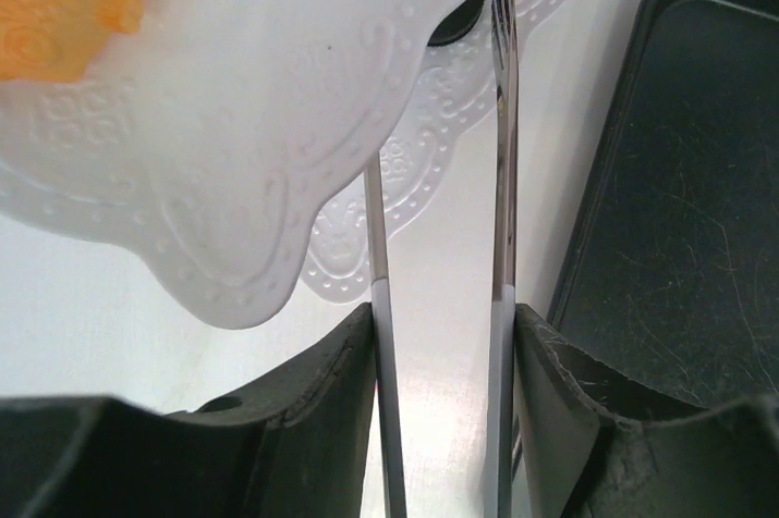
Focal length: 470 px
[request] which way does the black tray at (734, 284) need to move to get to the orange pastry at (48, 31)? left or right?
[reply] Left
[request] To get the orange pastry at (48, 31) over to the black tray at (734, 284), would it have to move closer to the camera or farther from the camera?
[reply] Farther
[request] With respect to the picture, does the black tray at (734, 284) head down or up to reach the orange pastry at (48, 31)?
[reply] Up
